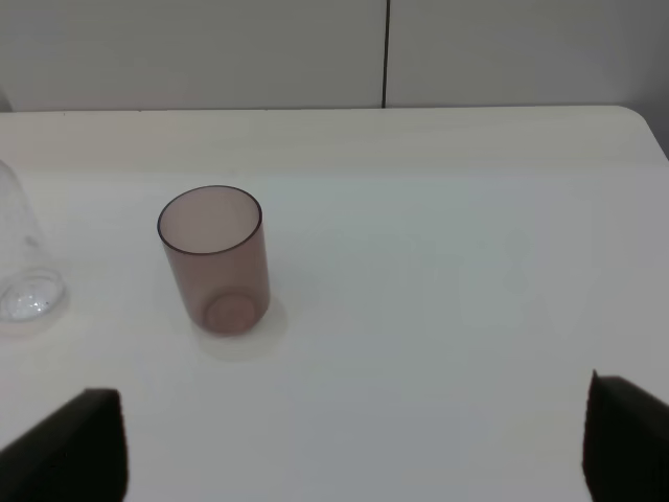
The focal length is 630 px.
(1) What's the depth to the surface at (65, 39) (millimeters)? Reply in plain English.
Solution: The surface at (65, 39) lies at roughly 629 mm from the camera.
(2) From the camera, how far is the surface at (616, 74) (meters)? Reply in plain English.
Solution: The surface at (616, 74) has a depth from the camera of 0.631 m.
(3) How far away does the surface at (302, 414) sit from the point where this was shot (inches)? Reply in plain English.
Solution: The distance between the lens and the surface at (302, 414) is 16.1 in.
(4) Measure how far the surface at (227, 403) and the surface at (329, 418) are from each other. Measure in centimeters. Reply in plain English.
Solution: Between the surface at (227, 403) and the surface at (329, 418), the distance is 6.9 cm.
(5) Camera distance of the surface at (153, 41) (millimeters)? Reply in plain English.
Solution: Seen from the camera, the surface at (153, 41) lies at a depth of 627 mm.
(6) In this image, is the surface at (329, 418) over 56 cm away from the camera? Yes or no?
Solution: No
